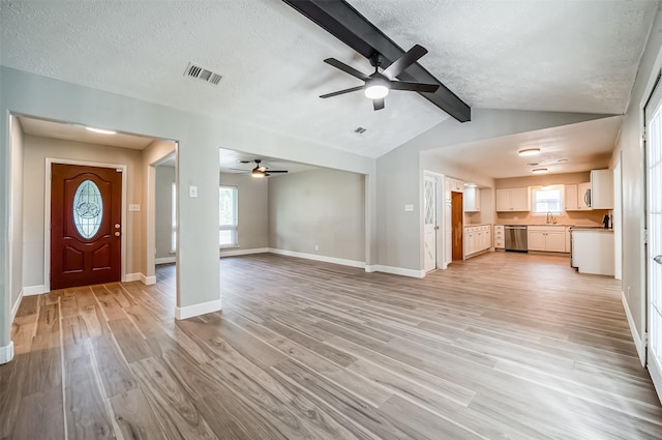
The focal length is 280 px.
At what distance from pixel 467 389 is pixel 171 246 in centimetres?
756

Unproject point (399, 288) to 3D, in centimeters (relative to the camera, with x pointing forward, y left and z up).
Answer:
(477, -118, -118)

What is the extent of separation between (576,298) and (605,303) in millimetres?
304

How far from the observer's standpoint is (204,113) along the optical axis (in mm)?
3486

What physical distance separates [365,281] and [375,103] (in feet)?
10.8

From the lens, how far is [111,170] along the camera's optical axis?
204 inches

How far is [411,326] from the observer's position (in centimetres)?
310

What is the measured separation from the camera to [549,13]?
2076 millimetres

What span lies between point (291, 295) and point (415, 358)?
2385mm

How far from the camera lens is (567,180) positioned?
8.44 meters

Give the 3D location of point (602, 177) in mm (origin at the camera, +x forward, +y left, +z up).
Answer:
(6160, -6035, 943)

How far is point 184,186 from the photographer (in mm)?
3375

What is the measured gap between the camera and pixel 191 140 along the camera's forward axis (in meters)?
3.42

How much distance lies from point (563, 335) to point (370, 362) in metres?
2.08

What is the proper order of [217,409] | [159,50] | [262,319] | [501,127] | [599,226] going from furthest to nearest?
[599,226]
[501,127]
[262,319]
[159,50]
[217,409]

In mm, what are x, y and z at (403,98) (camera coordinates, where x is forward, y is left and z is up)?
(4129, -1086, 1803)

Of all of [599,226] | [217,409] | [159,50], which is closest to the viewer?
[217,409]

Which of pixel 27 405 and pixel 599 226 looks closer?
pixel 27 405

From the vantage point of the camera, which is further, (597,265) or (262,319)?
(597,265)

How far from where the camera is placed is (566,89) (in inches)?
123

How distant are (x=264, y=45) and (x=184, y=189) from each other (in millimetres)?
1881

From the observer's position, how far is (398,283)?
514 cm

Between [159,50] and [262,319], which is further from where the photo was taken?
[262,319]
